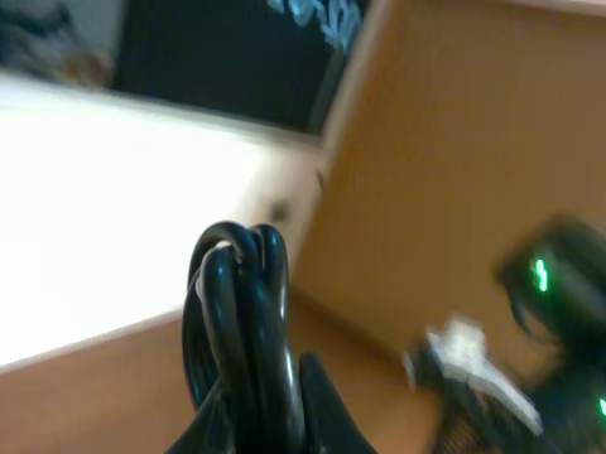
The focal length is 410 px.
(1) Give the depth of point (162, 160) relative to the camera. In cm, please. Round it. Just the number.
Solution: 63
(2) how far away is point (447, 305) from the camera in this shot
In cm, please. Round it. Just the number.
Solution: 93
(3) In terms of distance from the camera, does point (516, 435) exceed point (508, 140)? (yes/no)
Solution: No
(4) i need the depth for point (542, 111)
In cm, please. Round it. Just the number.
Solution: 81
